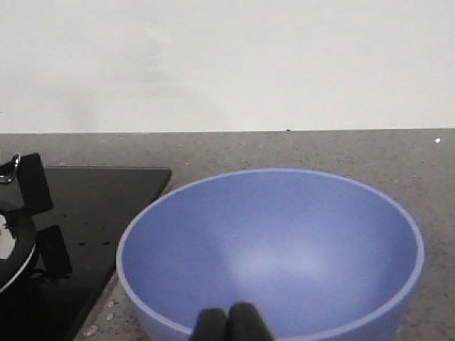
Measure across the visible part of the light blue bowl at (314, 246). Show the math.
Actual size ~ 13.8 cm
Opposite edges: (120, 241), (408, 298)
Apparent size = sqrt((408 - 120)**2 + (298 - 241)**2) = 294 px
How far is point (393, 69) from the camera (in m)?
0.53
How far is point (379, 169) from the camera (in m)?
0.46
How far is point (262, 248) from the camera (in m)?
0.33
